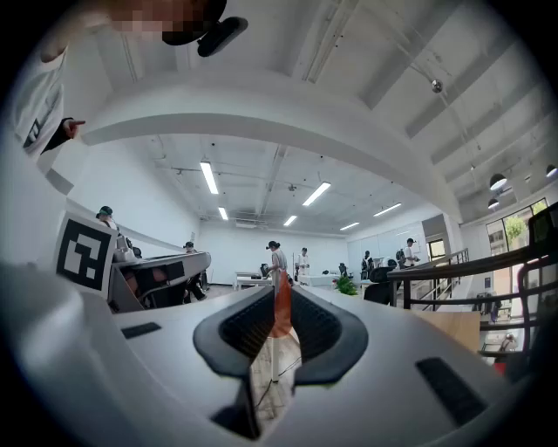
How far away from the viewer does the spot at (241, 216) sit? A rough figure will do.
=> 234 inches
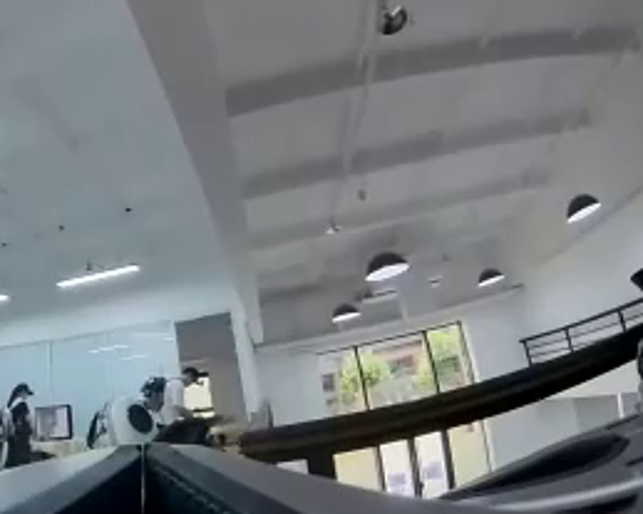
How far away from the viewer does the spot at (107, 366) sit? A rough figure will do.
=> 187 inches
